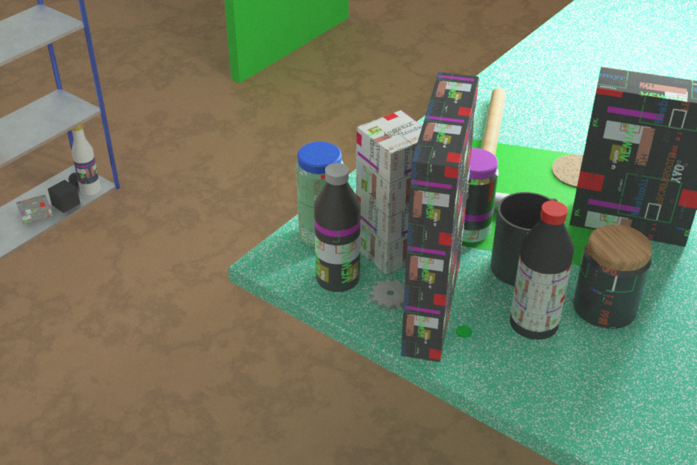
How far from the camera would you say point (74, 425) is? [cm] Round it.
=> 209 centimetres from the camera.
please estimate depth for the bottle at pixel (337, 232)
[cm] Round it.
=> Looks like 119 centimetres.
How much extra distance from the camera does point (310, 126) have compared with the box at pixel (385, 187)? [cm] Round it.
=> About 185 centimetres.
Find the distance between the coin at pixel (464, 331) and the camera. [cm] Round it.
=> It's roughly 119 centimetres from the lens.
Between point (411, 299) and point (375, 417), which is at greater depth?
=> Point (375, 417) sits farther back.
